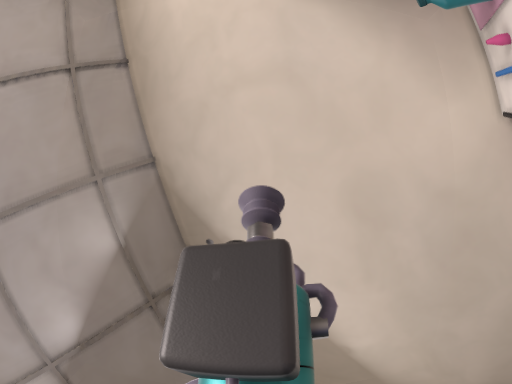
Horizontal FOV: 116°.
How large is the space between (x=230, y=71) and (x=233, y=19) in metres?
0.255

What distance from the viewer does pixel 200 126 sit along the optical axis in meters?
1.313

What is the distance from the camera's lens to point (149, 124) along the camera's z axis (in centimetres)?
161.5

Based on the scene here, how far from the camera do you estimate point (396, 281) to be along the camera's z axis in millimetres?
918

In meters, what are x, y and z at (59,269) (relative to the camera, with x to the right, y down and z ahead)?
(-1.141, 0.450, 1.113)

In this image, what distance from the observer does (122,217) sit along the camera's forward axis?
1.483 meters

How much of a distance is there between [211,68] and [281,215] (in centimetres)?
79.8

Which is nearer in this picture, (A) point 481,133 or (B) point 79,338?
(A) point 481,133

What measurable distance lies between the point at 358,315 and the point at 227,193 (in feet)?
3.082

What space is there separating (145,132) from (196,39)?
2.685 feet

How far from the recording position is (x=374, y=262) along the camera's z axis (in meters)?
0.960

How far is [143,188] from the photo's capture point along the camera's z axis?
162.6 cm

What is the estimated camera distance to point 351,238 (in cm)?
99.6

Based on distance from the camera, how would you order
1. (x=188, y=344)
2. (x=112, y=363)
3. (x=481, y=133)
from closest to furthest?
(x=188, y=344) < (x=481, y=133) < (x=112, y=363)

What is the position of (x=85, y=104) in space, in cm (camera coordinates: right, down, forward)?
(-112.0, -57.5, 133.4)

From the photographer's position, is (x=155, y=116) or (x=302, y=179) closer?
(x=302, y=179)

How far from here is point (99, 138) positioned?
4.616ft

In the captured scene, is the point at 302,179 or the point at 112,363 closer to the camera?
the point at 302,179

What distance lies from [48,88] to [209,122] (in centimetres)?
112.0

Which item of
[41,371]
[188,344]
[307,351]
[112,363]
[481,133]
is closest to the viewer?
[188,344]

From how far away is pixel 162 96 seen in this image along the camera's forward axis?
56.48 inches

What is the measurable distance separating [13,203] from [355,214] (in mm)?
1745

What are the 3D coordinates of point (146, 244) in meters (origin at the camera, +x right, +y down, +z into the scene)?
(-0.744, 0.357, 1.587)
